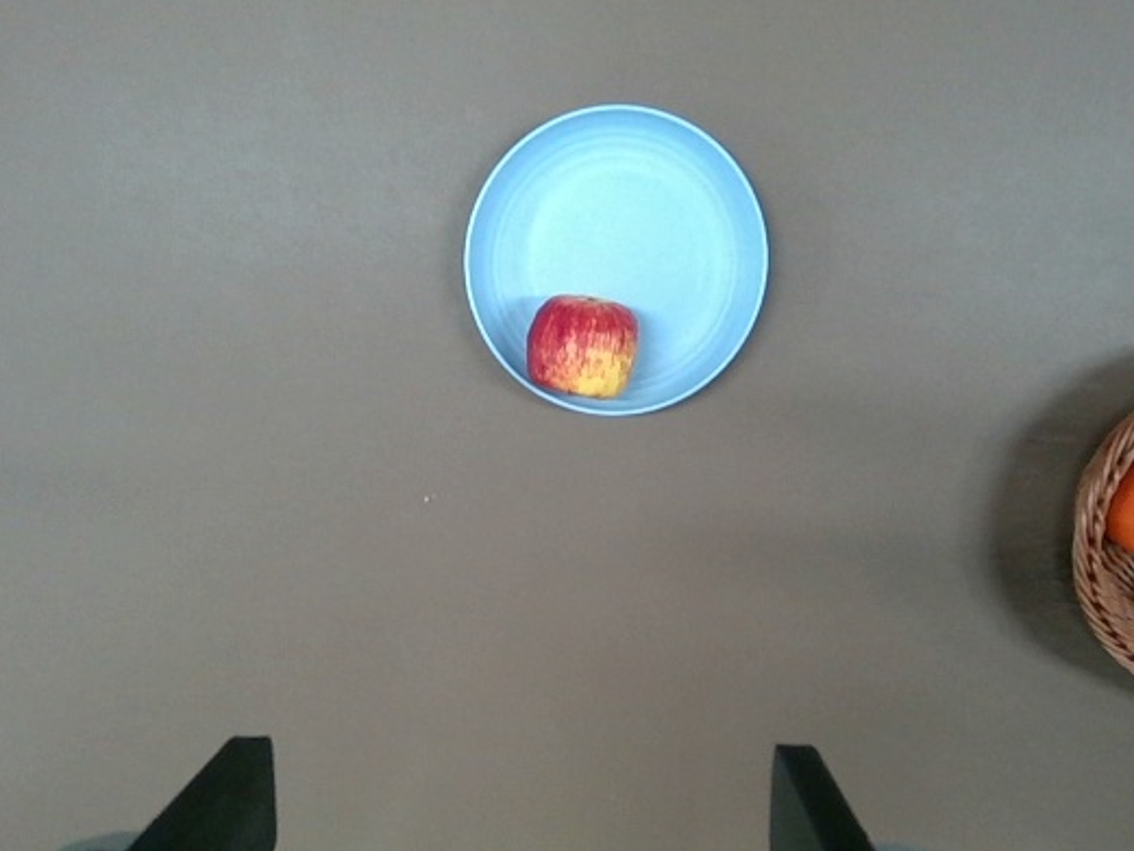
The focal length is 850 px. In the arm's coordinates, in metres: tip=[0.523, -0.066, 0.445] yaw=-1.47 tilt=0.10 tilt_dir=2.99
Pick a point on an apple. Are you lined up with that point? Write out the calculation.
Apple: pixel (582, 340)
Going straight down, the gripper lands at: (578, 448)
Error right in the picture ≈ 0.006 m
Error up in the picture ≈ 0.079 m
Picture right, in the arm's axes = (cos(yaw), sin(yaw)) = (cos(-1.47), sin(-1.47)) = (0.101, -0.995)
Picture up, in the arm's axes = (-sin(yaw), cos(yaw)) = (0.995, 0.101)
Move = error right × picture right + error up × picture up = 0.006 × (0.101, -0.995) + 0.079 × (0.995, 0.101) = (0.079, 0.002) m
New position = tip + move = (0.523, -0.066) + (0.079, 0.002) = (0.602, -0.064) m
Distance to move = √(0.079² + 0.002²) = 0.079 m
Lined up (within 0.02 m)? 0.079 ≥ 0.02, so no
